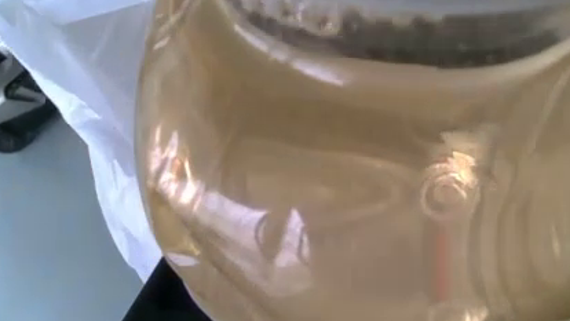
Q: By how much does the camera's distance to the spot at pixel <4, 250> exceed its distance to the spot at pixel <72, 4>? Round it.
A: 1.1 m
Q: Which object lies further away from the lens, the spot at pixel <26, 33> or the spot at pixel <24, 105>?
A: the spot at pixel <24, 105>
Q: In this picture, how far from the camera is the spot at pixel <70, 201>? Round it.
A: 1.3 m
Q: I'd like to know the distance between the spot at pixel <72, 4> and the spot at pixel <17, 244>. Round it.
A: 1.3 m
